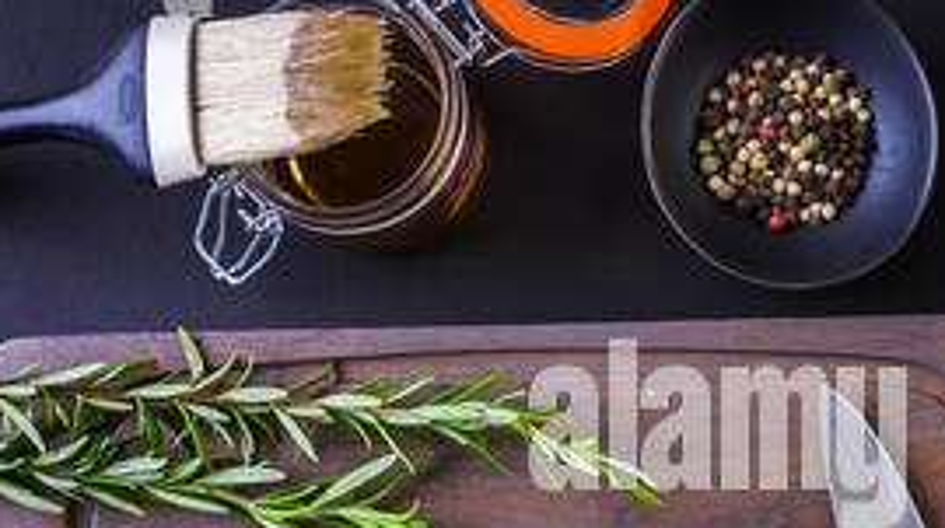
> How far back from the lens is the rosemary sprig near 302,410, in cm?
The depth is 45.6 cm.
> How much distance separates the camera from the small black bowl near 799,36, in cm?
The small black bowl near 799,36 sits about 47.5 cm away.
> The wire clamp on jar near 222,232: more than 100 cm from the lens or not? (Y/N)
N.
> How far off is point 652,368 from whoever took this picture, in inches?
That's 18.3 in.
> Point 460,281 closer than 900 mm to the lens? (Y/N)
Y.
